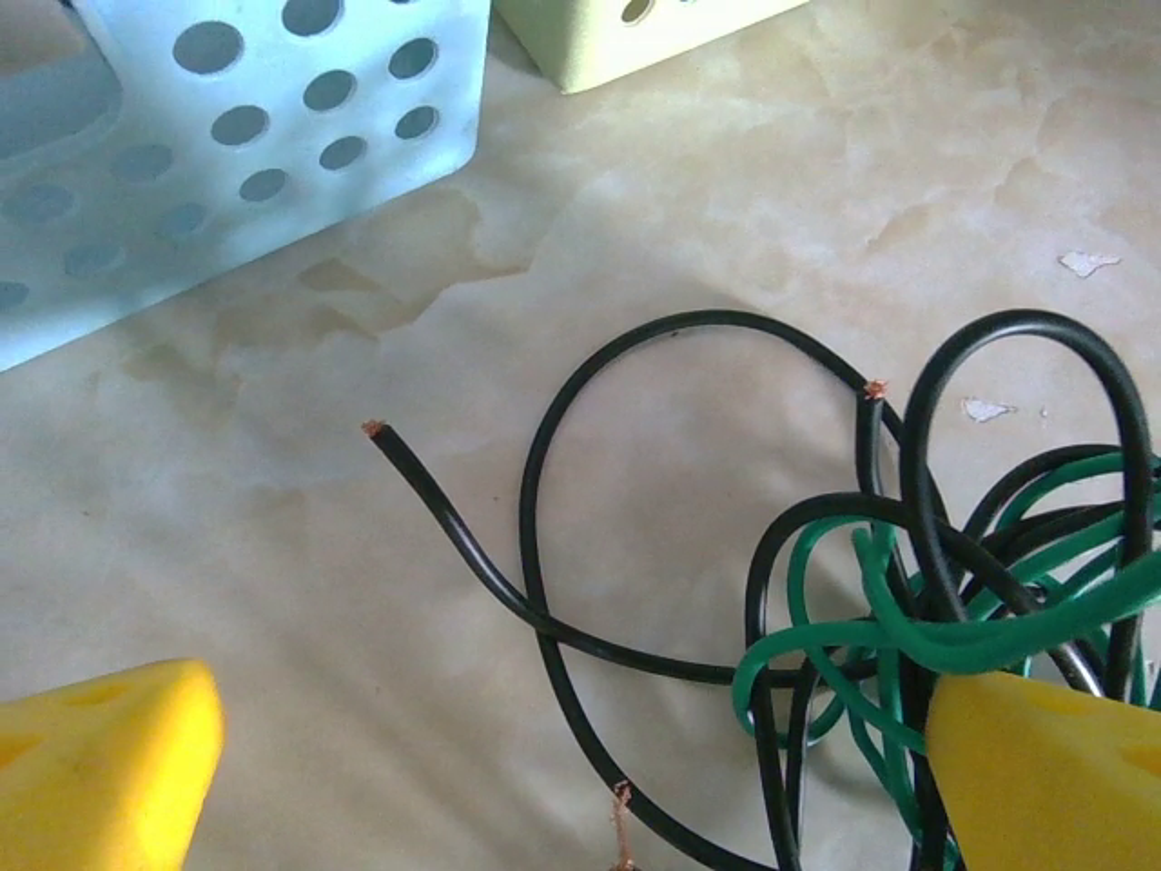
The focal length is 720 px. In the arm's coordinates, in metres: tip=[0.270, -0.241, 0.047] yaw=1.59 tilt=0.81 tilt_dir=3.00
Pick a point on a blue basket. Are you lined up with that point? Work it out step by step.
Blue basket: pixel (218, 146)
Going straight down, the gripper lands at: (541, 699)
Error right in the image ≈ -0.056 m
Error up in the image ≈ 0.078 m
Image right, in the arm's axes = (cos(yaw), sin(yaw)) = (cos(1.59), sin(1.59)) = (-0.019, 1.000)
Image up, in the arm's axes = (-sin(yaw), cos(yaw)) = (-1.000, -0.019)
Move = error right · image right + error up · image up = -0.056 · (-0.019, 1.000) + 0.078 · (-1.000, -0.019) = (-0.077, -0.057) m
Target = tip + move = (0.270, -0.241) + (-0.077, -0.057) = (0.193, -0.298) m
Length of the move = √((-0.077)² + (-0.057)²) = 0.096 m
Lined up (within 0.02 m)? 0.096 ≥ 0.02, so no
